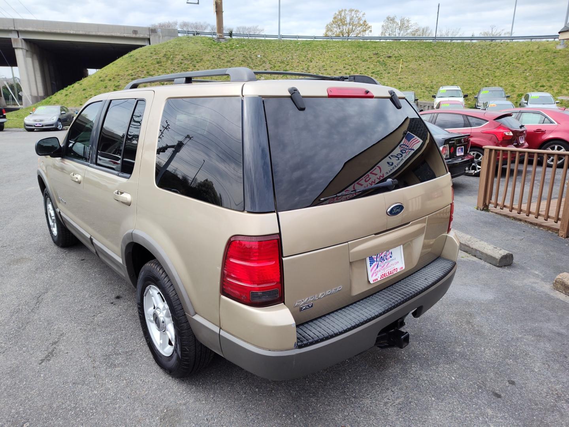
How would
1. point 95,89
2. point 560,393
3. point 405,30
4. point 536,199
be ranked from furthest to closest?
point 405,30
point 95,89
point 536,199
point 560,393

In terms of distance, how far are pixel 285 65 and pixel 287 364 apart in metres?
42.3

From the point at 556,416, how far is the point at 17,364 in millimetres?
3668

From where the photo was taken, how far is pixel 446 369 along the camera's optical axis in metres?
2.73

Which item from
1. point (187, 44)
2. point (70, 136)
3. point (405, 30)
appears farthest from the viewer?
point (405, 30)

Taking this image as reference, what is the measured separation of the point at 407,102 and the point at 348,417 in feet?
7.38

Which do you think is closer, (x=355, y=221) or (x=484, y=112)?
(x=355, y=221)

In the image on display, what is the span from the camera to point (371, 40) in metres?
46.9

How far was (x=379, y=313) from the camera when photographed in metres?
2.18

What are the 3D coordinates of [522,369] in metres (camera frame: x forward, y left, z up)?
(2.72, -1.73, -1.13)

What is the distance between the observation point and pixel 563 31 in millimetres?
15219

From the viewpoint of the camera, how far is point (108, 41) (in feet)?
128

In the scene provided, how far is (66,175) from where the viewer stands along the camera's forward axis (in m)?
3.91

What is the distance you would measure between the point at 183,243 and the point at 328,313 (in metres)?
0.92

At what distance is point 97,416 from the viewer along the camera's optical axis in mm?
2289

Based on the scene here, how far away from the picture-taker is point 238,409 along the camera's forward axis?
7.73ft

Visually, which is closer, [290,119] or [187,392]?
[290,119]

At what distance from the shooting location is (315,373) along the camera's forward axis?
2707mm

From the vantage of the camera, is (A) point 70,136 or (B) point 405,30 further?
(B) point 405,30

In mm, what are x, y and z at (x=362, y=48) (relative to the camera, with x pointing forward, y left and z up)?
(44781, -9385, 19739)

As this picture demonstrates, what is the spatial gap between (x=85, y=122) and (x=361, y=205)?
9.95 ft

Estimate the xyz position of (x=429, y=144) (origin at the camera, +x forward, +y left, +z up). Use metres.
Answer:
(2.83, -1.10, 0.52)

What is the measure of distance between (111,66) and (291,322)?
41885mm
